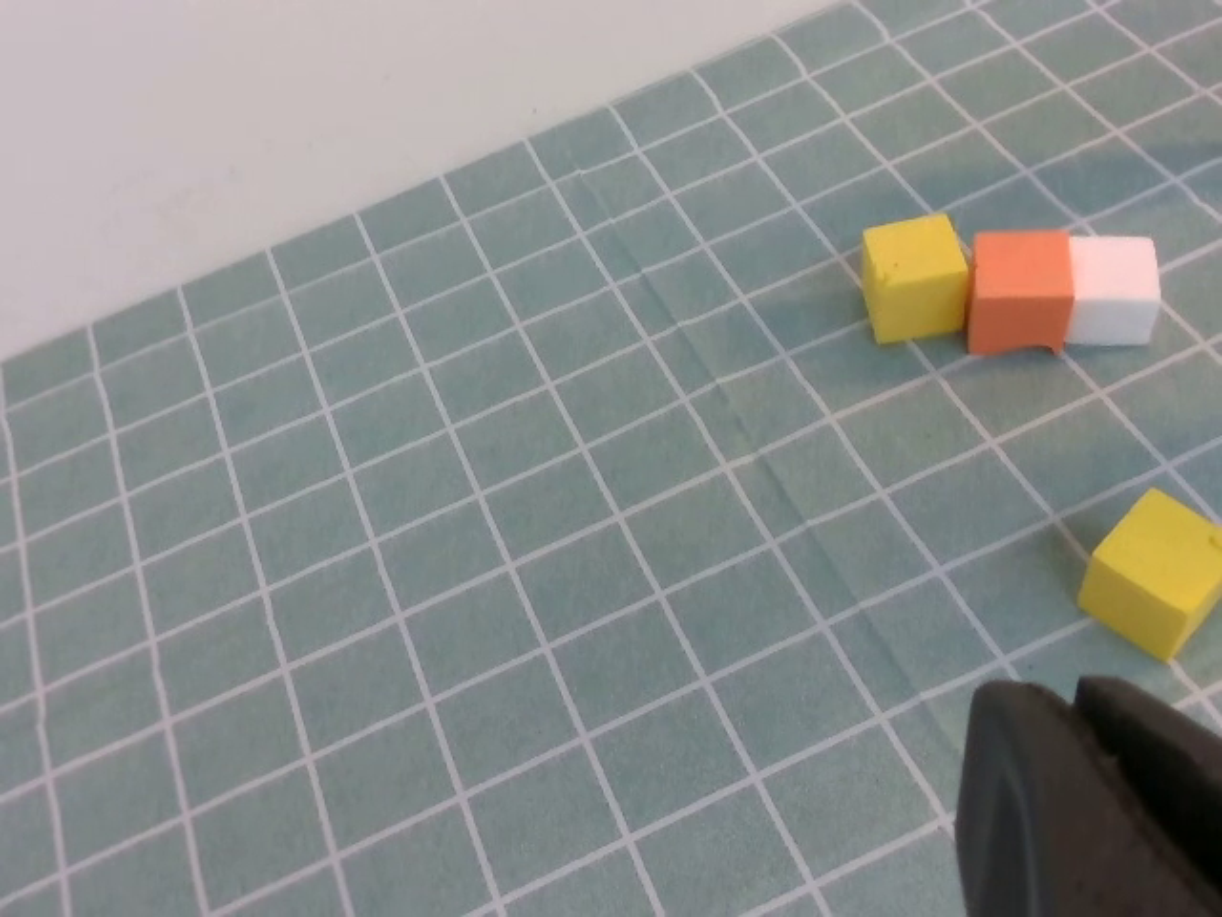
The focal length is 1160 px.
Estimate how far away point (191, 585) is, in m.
0.507
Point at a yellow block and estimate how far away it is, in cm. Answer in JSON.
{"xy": [1152, 587], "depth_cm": 38.5}
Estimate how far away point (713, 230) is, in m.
0.584
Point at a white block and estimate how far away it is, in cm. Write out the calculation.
Position in the image: (1117, 297)
Edges: (1113, 237), (1113, 344)
Size in the image = 344 - 237 = 107 px
Physical size ≈ 4.4 cm
Depth = focal length · physical size / size in the image = 1160 · 4.4 / 107 = 47.7 cm
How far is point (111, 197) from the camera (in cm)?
57.9
